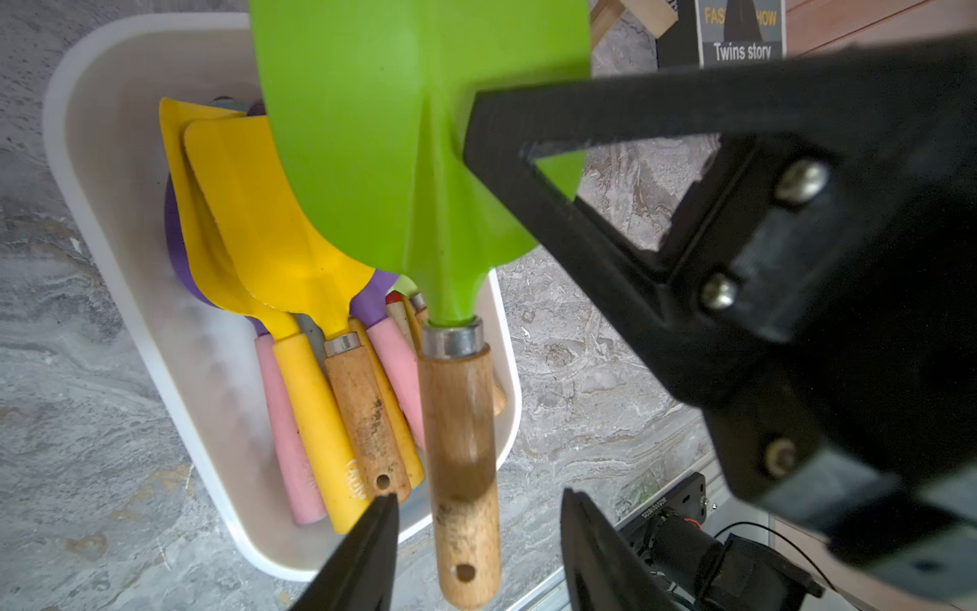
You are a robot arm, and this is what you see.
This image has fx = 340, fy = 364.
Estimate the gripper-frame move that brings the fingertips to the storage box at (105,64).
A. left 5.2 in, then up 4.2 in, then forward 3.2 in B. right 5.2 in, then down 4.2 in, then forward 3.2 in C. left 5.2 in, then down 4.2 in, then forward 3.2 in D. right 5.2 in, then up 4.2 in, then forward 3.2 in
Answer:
A
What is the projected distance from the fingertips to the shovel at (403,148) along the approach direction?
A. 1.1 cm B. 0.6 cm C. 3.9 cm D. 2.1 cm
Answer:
D
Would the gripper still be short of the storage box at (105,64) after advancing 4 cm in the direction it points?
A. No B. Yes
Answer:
B
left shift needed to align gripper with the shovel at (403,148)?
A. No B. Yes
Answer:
B
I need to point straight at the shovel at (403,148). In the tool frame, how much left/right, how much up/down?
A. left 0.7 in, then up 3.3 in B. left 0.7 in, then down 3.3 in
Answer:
A
